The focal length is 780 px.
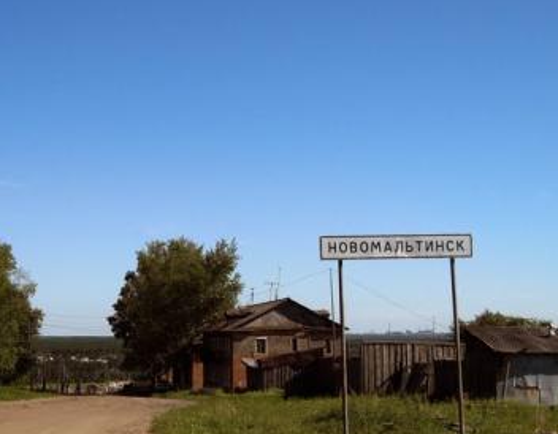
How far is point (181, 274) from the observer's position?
6383 centimetres

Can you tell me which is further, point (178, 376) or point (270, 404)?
point (178, 376)

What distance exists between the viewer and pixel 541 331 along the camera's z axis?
35.8 m

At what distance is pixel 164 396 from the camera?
5111 cm

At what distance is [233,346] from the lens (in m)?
55.5

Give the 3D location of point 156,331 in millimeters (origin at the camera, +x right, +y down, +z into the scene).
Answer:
(-10207, 9542, 63650)

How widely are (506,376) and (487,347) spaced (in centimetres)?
143

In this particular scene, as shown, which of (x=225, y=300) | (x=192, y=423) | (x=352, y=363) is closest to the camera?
(x=192, y=423)

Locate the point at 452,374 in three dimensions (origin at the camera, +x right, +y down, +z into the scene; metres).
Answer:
(6.88, 6.30, 31.23)

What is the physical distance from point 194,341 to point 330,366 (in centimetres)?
2773

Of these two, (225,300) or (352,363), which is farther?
(225,300)

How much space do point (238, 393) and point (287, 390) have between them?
10302mm

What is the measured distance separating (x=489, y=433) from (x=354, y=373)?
56.5 feet

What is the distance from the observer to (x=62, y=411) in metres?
28.2

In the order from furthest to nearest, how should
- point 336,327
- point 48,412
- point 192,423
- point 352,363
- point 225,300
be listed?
point 225,300, point 336,327, point 352,363, point 48,412, point 192,423

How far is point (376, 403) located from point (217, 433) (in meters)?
4.64

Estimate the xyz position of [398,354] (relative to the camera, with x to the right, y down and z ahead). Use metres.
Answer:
(5.08, 5.87, 33.38)

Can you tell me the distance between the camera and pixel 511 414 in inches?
861

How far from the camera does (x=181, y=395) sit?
5168 cm

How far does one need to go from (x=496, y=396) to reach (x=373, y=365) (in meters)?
5.37

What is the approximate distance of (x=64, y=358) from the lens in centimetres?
6330

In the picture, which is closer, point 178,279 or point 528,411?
point 528,411

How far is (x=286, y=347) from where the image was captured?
5672 centimetres
